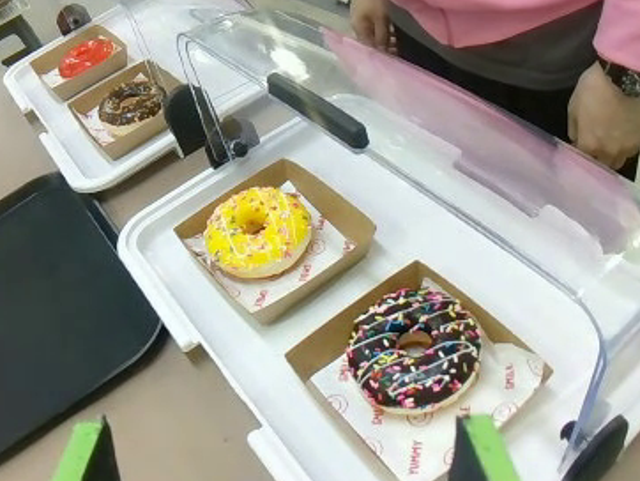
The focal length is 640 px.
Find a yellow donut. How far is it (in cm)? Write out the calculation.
Pixel: (260, 229)
Edges: (205, 233), (310, 233)
Size in the image = 310 - 205 = 105 px
Actual size ≈ 9.2 cm
Distance from the camera = focal length · actual size / size in the image = 640 · 9.2 / 105 = 56.1 cm
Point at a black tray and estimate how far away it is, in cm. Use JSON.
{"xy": [23, 313], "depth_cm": 61.1}
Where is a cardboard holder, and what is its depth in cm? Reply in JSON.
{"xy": [358, 229], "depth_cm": 53.7}
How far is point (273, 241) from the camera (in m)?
0.53
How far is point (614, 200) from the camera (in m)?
0.30
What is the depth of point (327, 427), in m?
0.43
